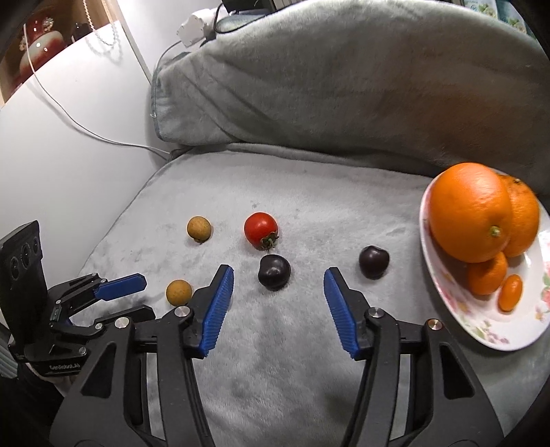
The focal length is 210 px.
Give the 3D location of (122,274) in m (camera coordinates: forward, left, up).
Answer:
(0.233, 0.216, -0.082)

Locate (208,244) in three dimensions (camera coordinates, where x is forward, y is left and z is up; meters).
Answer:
(0.226, 0.076, -0.031)

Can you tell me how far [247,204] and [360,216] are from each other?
130 millimetres

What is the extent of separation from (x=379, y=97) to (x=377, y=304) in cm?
17.8

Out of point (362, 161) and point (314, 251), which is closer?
point (314, 251)

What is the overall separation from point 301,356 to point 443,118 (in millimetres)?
233

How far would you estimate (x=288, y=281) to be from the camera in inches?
6.72

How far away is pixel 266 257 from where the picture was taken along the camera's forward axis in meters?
0.17

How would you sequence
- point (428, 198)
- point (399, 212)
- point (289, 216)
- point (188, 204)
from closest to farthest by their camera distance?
point (428, 198) → point (399, 212) → point (289, 216) → point (188, 204)

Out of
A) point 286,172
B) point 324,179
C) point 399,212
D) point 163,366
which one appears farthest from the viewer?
point 286,172

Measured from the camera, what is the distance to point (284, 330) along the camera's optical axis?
0.14 m

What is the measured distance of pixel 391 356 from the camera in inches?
1.99

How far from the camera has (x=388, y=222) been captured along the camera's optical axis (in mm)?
175

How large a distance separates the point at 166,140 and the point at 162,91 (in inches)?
4.15

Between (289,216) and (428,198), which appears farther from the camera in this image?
(289,216)

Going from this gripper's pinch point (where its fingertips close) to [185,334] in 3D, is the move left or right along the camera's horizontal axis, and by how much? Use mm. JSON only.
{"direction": "left", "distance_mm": 36}

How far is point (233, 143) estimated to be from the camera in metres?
0.35

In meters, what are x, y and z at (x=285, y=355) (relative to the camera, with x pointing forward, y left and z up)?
(0.129, -0.007, -0.100)

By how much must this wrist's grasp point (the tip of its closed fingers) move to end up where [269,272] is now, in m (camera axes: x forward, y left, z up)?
(0.032, 0.006, -0.007)

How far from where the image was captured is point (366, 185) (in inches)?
8.33

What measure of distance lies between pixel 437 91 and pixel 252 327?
0.26 meters

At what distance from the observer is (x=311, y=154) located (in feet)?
0.90

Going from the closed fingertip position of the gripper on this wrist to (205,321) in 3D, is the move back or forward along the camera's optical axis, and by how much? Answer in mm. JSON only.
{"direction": "back", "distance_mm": 55}

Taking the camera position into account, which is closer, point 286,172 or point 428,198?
point 428,198

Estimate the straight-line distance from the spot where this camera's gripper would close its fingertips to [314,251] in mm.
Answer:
62

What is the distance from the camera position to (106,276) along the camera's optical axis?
24.2cm

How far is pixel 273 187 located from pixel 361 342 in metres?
0.21
